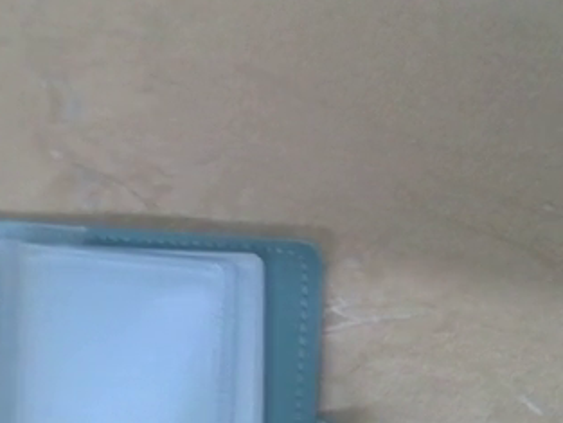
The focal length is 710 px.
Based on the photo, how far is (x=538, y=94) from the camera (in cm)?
15.5

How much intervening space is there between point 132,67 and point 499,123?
0.283 ft

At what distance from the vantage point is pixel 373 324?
0.165 m

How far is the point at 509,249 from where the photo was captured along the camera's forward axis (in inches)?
6.22

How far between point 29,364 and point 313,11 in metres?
0.111

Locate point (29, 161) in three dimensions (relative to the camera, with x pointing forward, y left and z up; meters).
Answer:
(0.179, 0.065, 0.013)

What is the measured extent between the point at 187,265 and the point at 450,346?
6.2 centimetres

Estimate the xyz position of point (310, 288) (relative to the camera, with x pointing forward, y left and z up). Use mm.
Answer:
(161, -6, -18)

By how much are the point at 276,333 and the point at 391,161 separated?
0.154 ft

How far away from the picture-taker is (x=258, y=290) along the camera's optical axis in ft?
0.533

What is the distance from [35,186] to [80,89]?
0.091 ft

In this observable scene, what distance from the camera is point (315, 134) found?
0.165 meters

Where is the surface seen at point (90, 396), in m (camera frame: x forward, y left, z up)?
(0.172, 0.048, -0.046)

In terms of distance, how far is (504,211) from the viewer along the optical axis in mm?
158

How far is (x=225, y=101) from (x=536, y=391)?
0.095m

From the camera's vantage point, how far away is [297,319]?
16.1 centimetres

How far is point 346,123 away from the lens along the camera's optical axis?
0.536 ft

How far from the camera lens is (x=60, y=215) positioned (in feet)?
0.584
